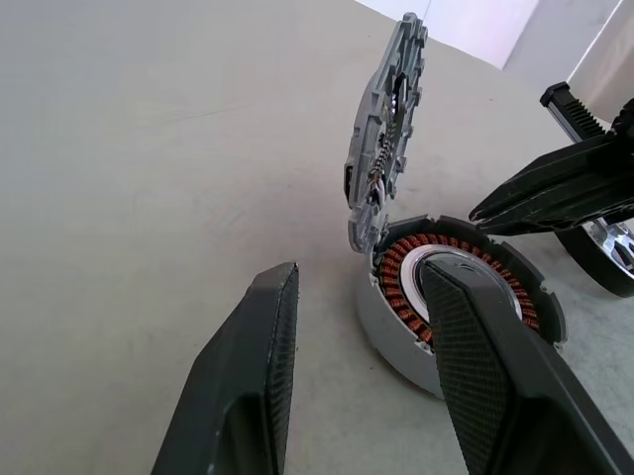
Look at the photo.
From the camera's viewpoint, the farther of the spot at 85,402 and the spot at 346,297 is the spot at 346,297.
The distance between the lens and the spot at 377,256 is 0.180 m.
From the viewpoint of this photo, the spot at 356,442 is 0.130 m away.
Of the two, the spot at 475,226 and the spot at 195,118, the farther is the spot at 195,118.
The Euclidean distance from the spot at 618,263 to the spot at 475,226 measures 0.099 m.
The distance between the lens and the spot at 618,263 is 0.211 m.
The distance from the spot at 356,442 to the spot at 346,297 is 0.064 m.
